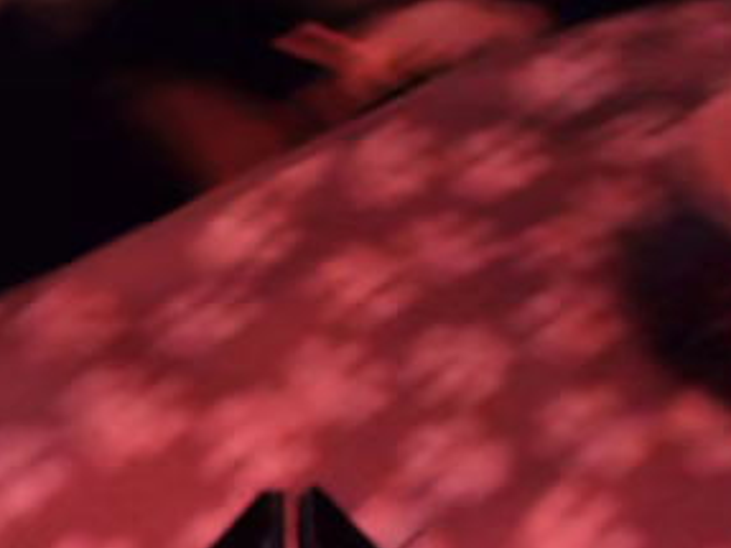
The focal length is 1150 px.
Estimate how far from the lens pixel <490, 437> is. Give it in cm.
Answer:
About 36.6 cm.
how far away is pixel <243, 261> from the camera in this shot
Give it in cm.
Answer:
Approximately 40.1 cm.
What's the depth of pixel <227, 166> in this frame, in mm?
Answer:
Looks like 453 mm.
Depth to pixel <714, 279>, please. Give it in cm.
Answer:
I'd say 35.6 cm.
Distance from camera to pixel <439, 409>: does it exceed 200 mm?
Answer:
Yes.
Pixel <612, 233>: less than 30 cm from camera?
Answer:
No.
